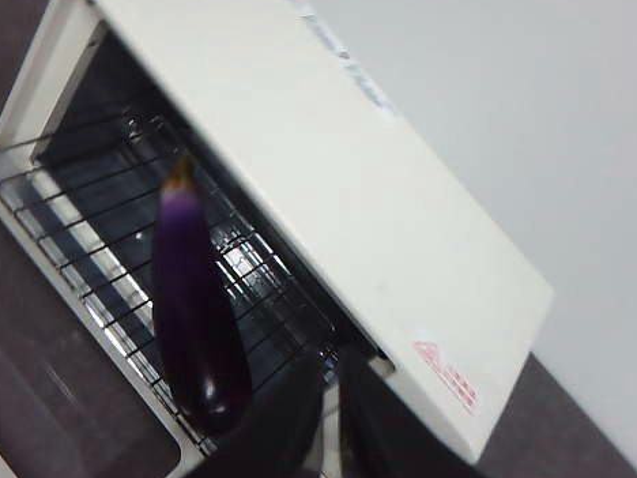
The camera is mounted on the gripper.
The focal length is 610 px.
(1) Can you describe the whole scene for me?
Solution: A white toaster oven sits open on a dark surface against a pale wall, seen at a tilt. A dark purple eggplant is over its wire rack, and the dark tips of the gripper show at the bottom edge.
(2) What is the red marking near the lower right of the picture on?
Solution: It is on the top of a white toaster oven.
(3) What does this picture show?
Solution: It shows an eggplant at the wire rack of an open white toaster oven, viewed from a robot gripper's camera.
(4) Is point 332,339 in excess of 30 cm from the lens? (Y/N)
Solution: Y
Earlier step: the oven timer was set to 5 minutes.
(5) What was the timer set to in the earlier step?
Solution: The timer was set to 5 minutes.
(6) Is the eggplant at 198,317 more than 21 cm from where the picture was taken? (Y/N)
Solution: Y
